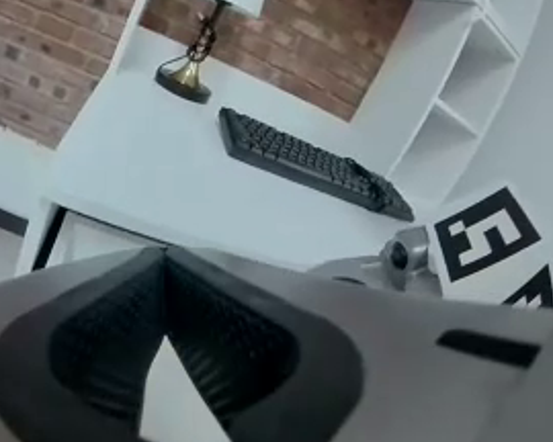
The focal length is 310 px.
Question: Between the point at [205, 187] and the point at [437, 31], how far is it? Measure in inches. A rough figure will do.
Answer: roughly 30 inches

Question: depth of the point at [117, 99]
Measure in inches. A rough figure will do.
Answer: Estimated at 15 inches.

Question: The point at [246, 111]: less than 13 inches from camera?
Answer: nope

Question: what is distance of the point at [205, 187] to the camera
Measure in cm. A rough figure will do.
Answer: Maybe 34 centimetres.

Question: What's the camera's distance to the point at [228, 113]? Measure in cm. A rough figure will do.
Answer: Approximately 50 centimetres.

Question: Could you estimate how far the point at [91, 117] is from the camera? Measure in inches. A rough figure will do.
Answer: Estimated at 12 inches.

